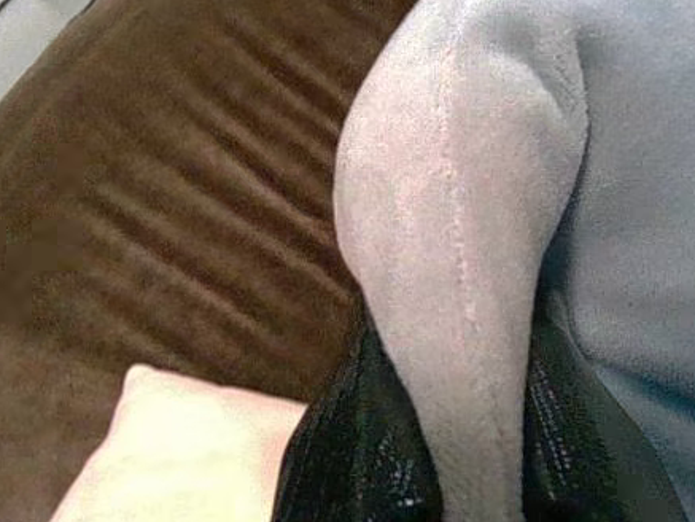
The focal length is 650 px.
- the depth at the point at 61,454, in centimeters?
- 45.2 centimeters or so.
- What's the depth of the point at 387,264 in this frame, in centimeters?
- I'd say 7.1 centimeters.
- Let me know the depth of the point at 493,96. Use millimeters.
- It's about 76 millimeters away.
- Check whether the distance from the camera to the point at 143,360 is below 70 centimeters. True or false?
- True
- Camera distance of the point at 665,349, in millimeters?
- I'd estimate 87 millimeters.
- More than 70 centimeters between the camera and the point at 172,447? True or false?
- False
